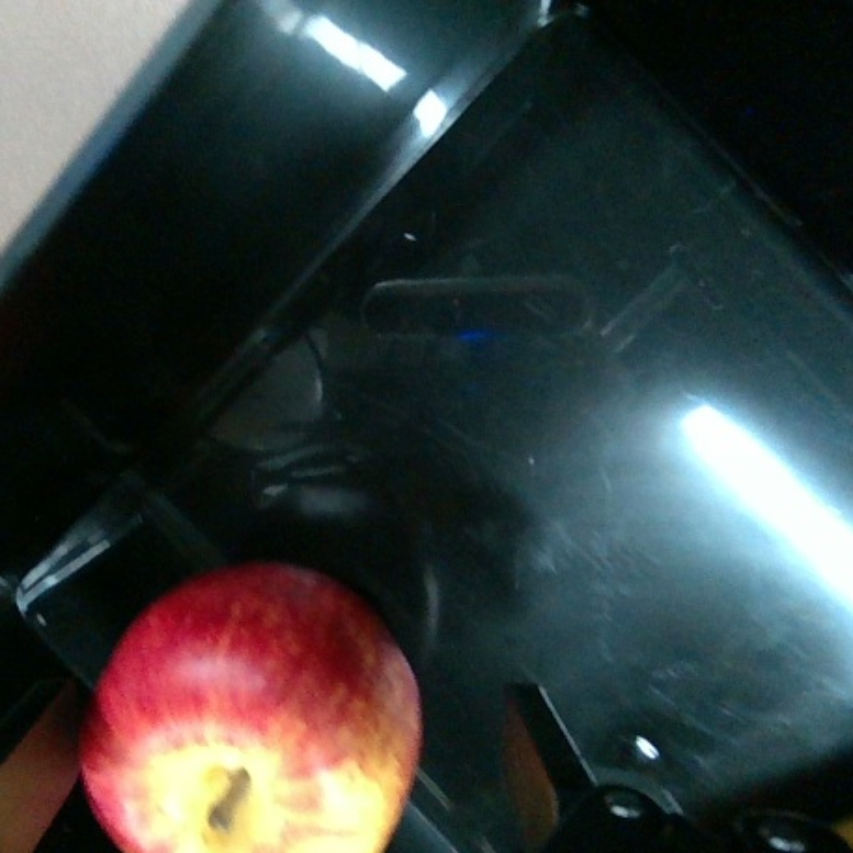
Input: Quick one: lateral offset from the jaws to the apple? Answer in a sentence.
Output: The left/right displacement of the apple relative to the tool tip is 5 millimetres left.
